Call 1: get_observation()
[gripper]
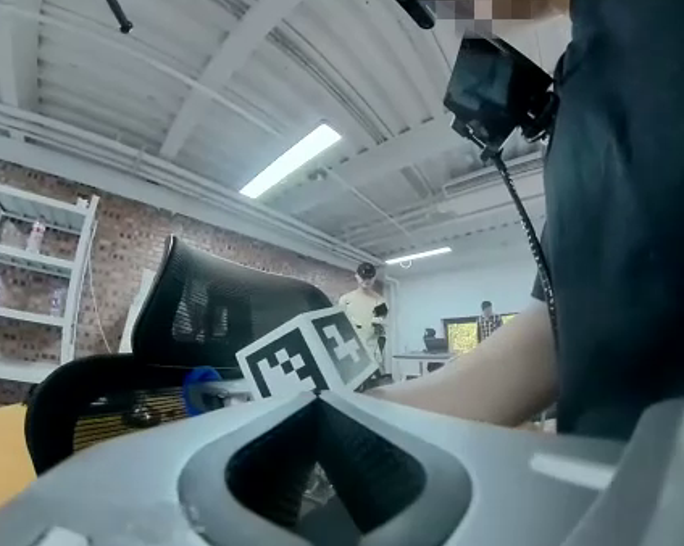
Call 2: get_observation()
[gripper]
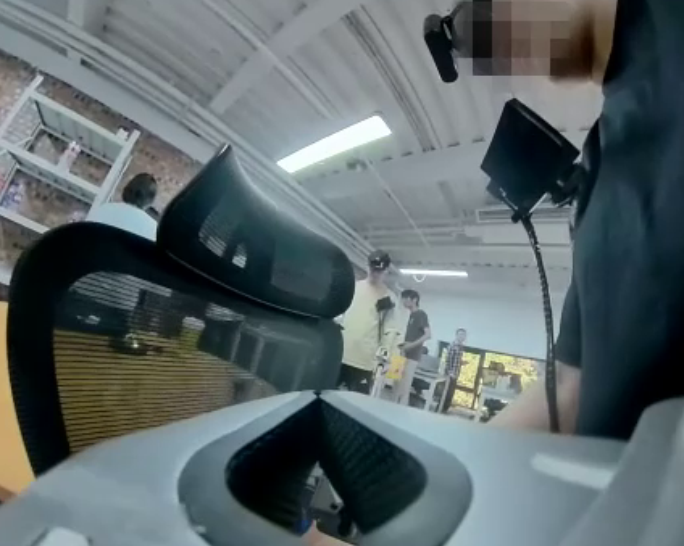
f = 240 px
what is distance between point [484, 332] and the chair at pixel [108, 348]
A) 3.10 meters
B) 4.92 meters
B
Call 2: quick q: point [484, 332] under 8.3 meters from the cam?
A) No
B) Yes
B
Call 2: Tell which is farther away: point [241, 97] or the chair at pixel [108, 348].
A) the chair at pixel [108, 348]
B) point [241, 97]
B
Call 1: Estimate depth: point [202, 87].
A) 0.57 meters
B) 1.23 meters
B
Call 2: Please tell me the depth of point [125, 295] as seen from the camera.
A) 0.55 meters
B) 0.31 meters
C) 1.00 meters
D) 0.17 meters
D
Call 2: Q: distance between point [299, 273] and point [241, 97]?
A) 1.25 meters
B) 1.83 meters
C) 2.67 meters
C
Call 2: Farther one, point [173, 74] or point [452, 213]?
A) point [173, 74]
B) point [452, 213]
B
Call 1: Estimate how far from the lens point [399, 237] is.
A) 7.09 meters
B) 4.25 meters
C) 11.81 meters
B
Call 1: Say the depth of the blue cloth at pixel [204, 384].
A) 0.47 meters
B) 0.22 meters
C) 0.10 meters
B
